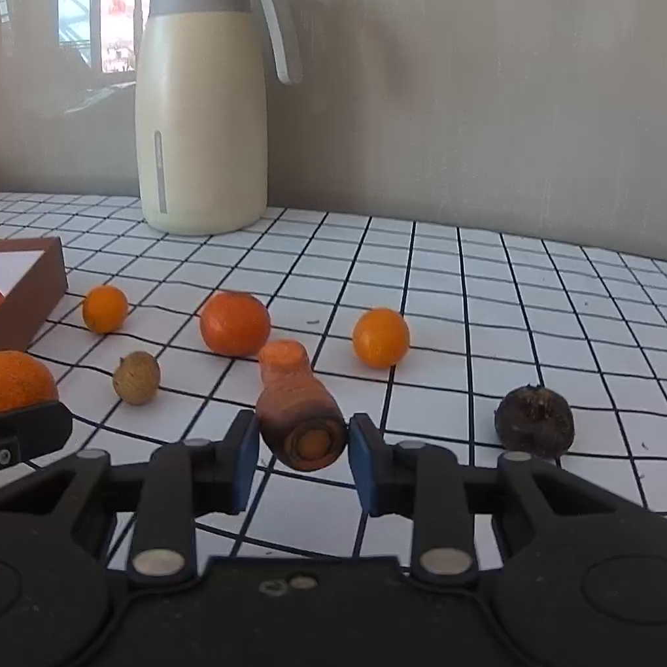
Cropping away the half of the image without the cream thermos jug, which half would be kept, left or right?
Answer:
Left.
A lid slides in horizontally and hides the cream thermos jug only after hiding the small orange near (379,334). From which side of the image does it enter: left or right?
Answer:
Right.
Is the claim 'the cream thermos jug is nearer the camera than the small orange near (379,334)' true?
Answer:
No.
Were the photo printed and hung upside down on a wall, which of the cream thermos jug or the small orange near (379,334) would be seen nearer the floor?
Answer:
The cream thermos jug.
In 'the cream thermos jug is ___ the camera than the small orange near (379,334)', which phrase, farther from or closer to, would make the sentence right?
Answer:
Farther from.
